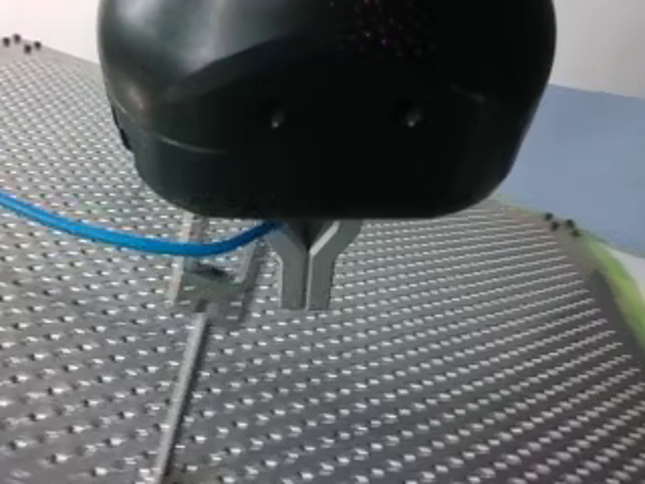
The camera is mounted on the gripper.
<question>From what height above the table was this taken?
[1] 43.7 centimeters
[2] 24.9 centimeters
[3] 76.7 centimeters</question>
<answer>[2] 24.9 centimeters</answer>
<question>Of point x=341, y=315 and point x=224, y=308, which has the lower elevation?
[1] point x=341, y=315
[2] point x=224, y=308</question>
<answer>[1] point x=341, y=315</answer>
